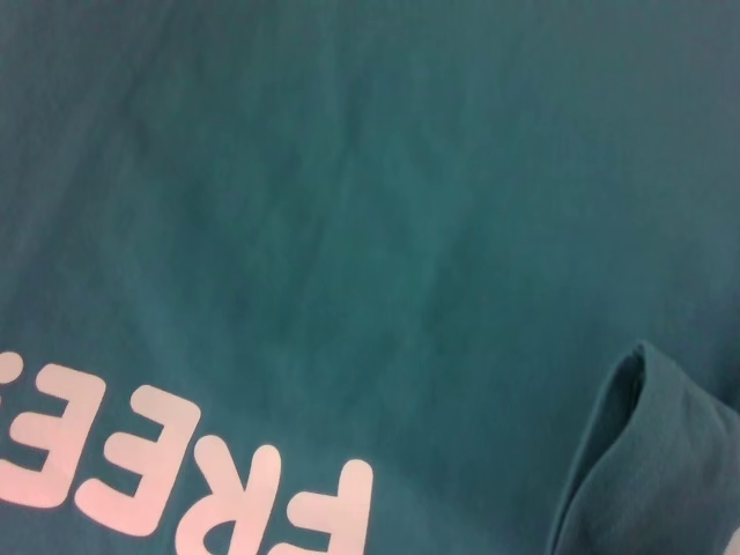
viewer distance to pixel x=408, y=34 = 35.1 cm
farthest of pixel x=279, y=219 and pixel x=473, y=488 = Pixel x=279, y=219
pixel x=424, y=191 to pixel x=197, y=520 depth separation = 5.0 cm
